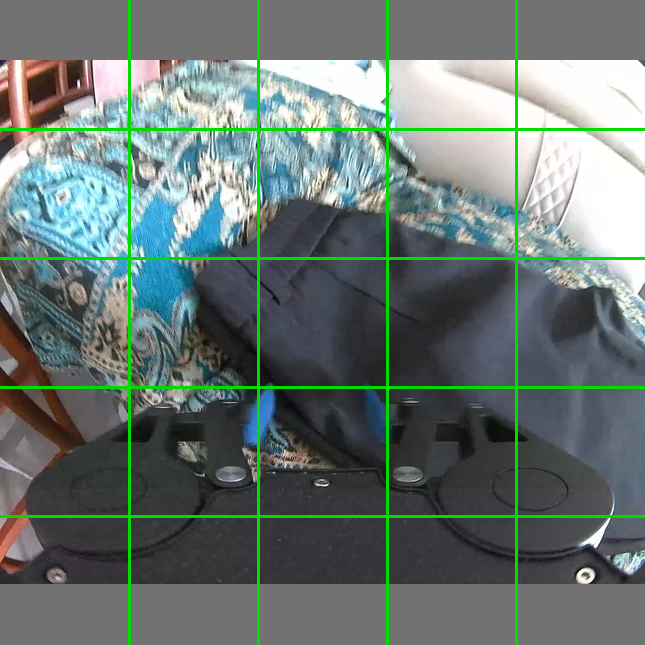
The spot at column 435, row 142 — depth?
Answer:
~45.7 cm
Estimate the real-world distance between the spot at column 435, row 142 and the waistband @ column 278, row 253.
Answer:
~43.1 cm
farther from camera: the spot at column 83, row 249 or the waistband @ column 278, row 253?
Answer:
The waistband @ column 278, row 253
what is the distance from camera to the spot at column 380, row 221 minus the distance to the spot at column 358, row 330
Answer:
~4.2 cm
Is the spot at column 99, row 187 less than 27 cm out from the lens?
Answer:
Yes
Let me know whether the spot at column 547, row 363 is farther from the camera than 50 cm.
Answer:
No
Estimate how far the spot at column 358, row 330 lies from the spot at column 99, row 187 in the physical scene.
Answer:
~21.0 cm
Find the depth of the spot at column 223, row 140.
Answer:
~22.7 cm
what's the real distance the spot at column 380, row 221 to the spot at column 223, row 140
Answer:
~15.8 cm
